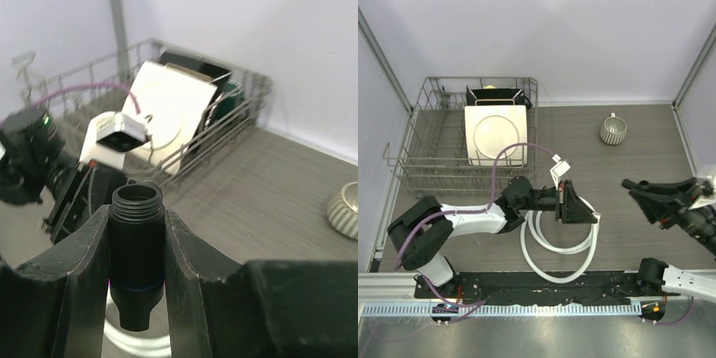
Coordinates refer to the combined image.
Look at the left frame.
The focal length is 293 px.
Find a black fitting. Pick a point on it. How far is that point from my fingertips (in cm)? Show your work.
Where the fingertips would meet: at (136, 214), depth ≈ 14.9 cm
Black fitting: at (137, 247), depth ≈ 11.7 cm
Ahead = object depth − fingertip depth = 11.7 − 14.9 = -3.2 cm
Right of the fingertips ≈ 0.1 cm
Down from the fingertips ≈ 1.0 cm
Straight-line distance = √(ahead² + right² + down²) = √((-3.2)² + 0.1² + 1.0²) = 3.4 cm
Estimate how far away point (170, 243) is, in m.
0.100
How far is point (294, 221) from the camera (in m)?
0.593
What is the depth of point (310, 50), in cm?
64.7
